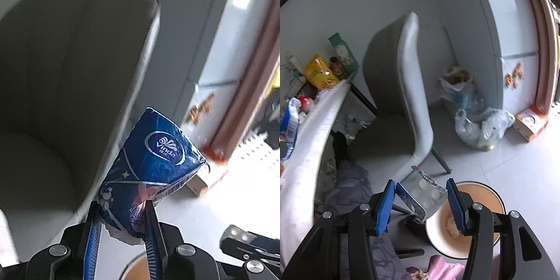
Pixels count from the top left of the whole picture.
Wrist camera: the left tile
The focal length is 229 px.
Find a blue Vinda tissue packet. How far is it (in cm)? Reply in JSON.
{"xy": [150, 169], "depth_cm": 11.5}
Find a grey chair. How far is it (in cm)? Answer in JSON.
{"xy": [61, 61], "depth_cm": 51.8}
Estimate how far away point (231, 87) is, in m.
1.02
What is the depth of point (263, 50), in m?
0.88
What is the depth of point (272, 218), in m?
1.13
